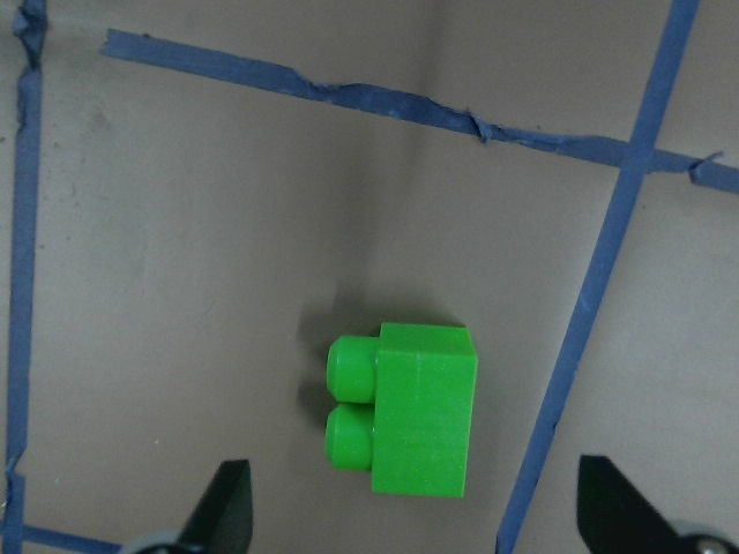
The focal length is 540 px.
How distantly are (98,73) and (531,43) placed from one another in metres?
0.17

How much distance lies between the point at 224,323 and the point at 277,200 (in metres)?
0.06

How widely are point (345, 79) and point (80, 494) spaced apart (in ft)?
0.75

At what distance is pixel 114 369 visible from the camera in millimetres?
240

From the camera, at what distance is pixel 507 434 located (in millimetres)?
242

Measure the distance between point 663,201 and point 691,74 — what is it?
4.8cm

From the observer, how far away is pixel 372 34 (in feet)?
0.66

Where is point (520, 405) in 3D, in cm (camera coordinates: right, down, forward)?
(6.6, 5.6, 23.8)

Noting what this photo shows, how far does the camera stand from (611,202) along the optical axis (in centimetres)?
21.3

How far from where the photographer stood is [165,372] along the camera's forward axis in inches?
9.43

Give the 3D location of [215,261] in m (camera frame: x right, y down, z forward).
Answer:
(-0.065, -0.007, 0.225)

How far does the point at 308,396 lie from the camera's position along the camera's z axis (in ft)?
0.79

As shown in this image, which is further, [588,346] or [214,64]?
[588,346]

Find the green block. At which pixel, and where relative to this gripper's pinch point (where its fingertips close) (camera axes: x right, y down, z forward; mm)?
[410,424], offset (3, -2, 43)

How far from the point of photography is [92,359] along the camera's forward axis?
0.24 meters

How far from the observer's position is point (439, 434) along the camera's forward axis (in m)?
0.20

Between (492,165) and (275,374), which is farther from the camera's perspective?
(275,374)

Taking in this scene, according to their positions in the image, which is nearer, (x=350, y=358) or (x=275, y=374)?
(x=350, y=358)
